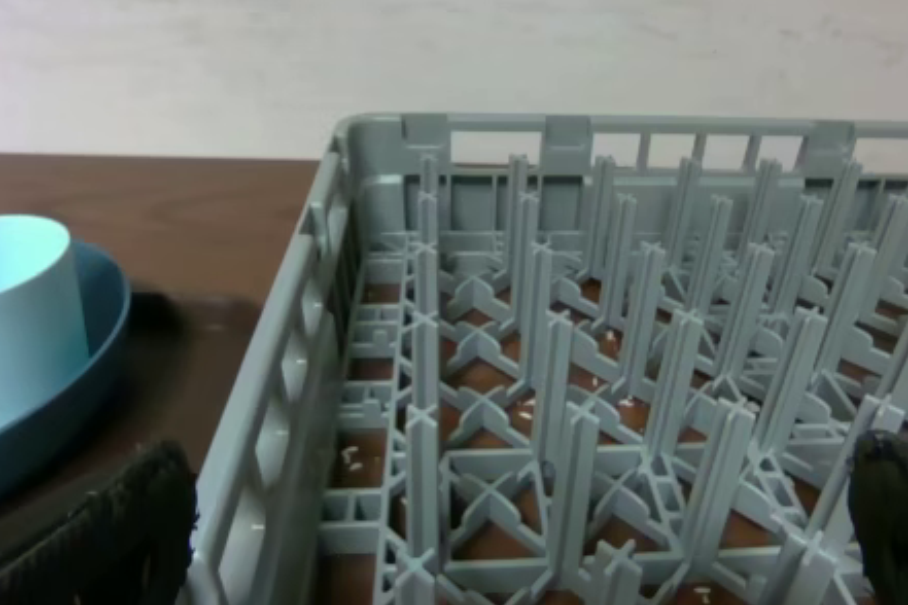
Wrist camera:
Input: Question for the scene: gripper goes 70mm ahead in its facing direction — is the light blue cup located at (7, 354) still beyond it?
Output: yes
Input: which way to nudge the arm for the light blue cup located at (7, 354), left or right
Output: left
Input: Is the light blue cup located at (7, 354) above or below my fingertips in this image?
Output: above
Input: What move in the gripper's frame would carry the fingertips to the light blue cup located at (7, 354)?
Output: 210mm left, 85mm down, 160mm forward
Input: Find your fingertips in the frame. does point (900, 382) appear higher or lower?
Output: higher
